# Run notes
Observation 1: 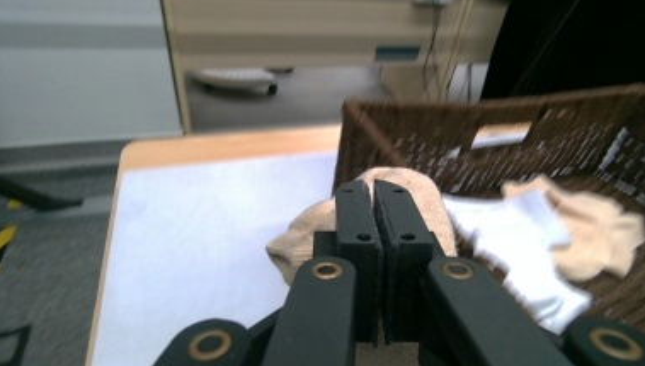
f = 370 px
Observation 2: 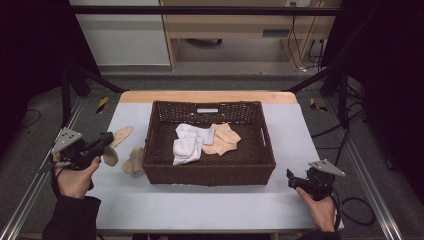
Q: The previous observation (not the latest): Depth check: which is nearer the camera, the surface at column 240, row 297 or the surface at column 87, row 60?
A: The surface at column 240, row 297.
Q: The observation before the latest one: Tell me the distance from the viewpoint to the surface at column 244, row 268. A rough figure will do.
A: 31 centimetres.
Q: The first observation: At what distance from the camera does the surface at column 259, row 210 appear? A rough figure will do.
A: Its depth is about 37 centimetres.
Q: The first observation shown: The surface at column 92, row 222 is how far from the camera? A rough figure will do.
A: About 117 centimetres.
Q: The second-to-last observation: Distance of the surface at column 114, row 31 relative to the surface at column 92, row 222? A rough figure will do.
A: I'd say 62 centimetres.
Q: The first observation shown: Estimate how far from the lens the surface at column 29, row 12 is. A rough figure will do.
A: It's about 113 centimetres away.
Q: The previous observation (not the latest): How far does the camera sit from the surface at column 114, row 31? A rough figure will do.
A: Roughly 122 centimetres from the viewpoint.
